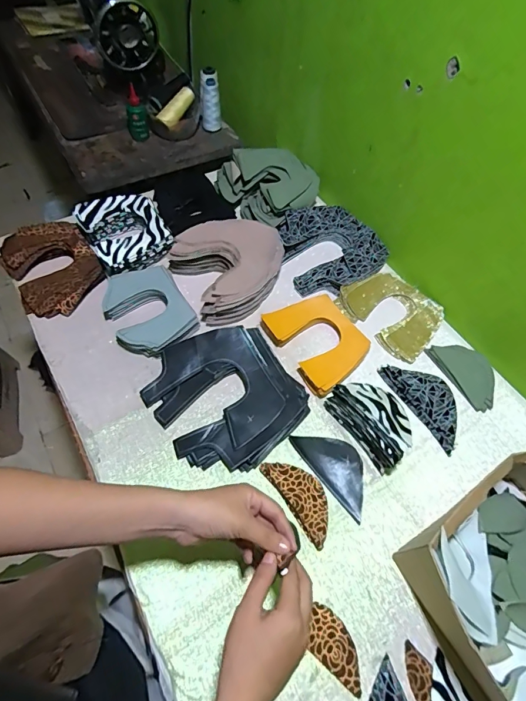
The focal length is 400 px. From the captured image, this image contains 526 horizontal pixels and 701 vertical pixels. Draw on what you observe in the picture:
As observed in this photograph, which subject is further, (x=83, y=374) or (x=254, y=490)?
(x=83, y=374)

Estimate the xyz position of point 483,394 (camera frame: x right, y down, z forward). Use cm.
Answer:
(33.8, 6.5, 62.1)

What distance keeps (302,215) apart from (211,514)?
0.554m

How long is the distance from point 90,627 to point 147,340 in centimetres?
36.0

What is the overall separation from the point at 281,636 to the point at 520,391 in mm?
491

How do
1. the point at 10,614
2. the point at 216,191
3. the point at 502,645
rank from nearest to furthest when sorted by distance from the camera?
the point at 10,614 < the point at 502,645 < the point at 216,191

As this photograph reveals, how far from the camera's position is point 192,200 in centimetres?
78.4

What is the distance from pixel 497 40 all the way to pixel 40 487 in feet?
2.178

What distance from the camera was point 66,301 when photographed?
651 mm

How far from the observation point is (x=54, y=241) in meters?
0.694

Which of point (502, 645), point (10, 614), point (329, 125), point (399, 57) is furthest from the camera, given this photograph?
point (329, 125)

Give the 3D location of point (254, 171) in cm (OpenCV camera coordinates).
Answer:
(-1.6, -35.7, 76.8)

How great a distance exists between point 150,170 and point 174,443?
0.618m

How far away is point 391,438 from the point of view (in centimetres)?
51.6

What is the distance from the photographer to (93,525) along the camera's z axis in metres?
0.376

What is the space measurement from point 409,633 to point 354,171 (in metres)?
0.685

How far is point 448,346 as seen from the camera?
0.656m

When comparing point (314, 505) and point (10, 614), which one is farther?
point (314, 505)

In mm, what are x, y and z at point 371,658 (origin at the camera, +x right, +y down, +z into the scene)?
(118, 330, 467)

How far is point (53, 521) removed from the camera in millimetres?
363

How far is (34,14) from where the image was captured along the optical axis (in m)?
1.114

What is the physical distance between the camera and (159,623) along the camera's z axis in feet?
1.547
